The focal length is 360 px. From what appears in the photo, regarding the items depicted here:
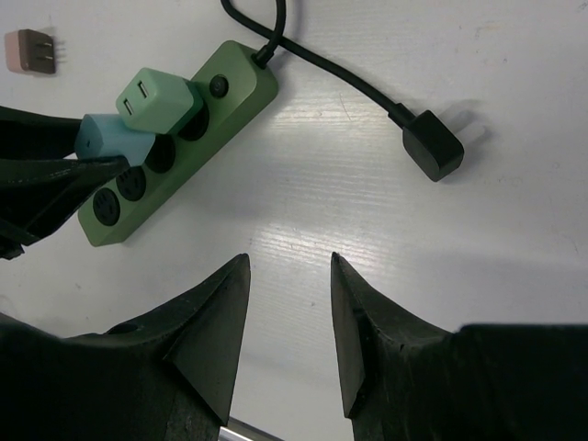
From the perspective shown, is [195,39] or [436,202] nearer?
[436,202]

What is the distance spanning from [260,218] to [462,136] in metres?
0.16

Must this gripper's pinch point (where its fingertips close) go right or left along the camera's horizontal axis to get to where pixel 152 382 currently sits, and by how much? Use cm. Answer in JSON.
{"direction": "left", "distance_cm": 1.9}

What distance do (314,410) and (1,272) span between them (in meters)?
0.49

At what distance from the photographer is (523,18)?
0.20 m

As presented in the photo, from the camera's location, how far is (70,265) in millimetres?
432

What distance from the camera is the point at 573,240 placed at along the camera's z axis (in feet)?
0.68

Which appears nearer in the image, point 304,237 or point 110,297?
point 304,237

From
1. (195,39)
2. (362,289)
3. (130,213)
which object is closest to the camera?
(362,289)

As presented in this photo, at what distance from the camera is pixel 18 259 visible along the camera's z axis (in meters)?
0.48

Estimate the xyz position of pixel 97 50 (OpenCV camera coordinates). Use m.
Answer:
(-0.205, -0.170, 0.360)

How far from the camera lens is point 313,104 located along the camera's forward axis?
0.27 m

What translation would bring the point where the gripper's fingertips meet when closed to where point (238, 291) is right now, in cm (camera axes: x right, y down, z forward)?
(-1.7, 0.7, -2.2)

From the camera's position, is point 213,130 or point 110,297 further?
point 110,297

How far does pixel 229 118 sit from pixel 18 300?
1.485 ft

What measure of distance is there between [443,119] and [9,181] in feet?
0.84

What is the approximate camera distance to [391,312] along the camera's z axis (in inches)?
3.43

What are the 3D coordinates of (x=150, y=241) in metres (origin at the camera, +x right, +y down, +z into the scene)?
(-0.153, 0.023, 0.364)

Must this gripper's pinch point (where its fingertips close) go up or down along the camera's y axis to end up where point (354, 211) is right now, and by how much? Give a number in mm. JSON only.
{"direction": "up", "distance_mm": 23}

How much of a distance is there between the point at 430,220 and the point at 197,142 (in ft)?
0.61

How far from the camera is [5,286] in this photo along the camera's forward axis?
51.0cm

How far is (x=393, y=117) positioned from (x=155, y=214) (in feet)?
0.81

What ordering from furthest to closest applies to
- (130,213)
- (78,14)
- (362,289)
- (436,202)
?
(78,14) > (130,213) > (436,202) > (362,289)

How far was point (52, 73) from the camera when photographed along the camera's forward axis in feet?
1.29

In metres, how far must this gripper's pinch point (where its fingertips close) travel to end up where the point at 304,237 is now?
0.14

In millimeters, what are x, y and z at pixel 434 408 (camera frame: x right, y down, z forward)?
(15, 22, 41)

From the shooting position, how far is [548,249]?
8.44 inches
